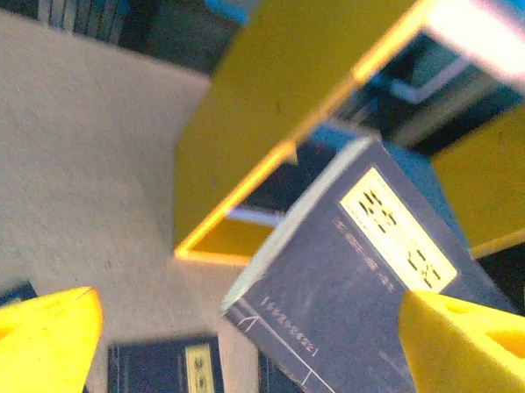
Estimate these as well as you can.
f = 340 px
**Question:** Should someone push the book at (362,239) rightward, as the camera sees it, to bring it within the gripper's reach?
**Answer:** no

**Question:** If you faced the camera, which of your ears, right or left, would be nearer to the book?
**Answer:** left

